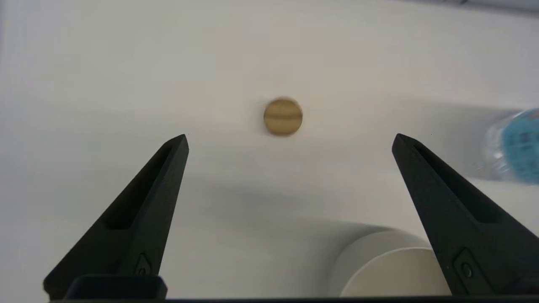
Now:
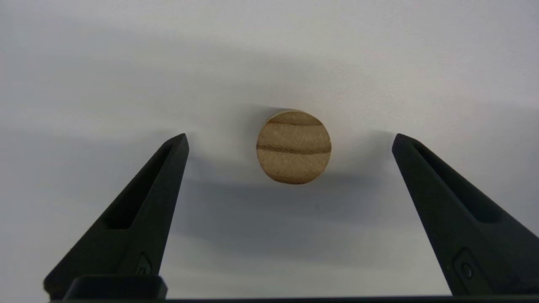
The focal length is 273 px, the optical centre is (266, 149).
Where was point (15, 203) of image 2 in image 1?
[119, 162]
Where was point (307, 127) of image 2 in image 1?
[291, 103]
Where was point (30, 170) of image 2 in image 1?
[132, 140]
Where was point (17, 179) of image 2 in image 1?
[123, 146]
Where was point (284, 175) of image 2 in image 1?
[280, 129]
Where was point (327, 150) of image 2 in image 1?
[302, 115]
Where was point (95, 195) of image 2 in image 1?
hidden
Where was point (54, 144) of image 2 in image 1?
[149, 124]
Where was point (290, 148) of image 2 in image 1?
[283, 114]
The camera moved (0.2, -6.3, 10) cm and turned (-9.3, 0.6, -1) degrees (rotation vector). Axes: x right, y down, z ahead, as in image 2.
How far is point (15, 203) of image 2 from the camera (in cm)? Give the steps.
In image 1: (119, 162)
Lens distortion: small
Corrected for the turn = (119, 162) rotated by (9.3, -0.6, 1) degrees = (115, 115)
Parallax in x = 115 - 15 = 100 px
Pixels from centre = 115 - 266 = -151 px
Depth = (focal length * move right - pixels from centre * move ahead) / parallax = (273 * 0.2 - (-151) * 10) / 100 = (54.6 - (-1510)) / 100 = 1564.6 / 100 = 15.6 cm
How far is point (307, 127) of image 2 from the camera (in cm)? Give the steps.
In image 1: (291, 103)
Lens distortion: small
Corrected for the turn = (291, 103) rotated by (9.3, -0.6, 1) degrees = (290, 56)
Parallax in y = 56 - 127 = -71 px
Pixels from centre = 56 - 149 = -93 px
Depth = (focal length * move down - pixels from centre * move ahead) / parallax = (273 * (-6.3) - (-93) * 10) / (-71) = (-1719.9 - (-930)) / (-71) = -789.9 / (-71) = 11.1 cm
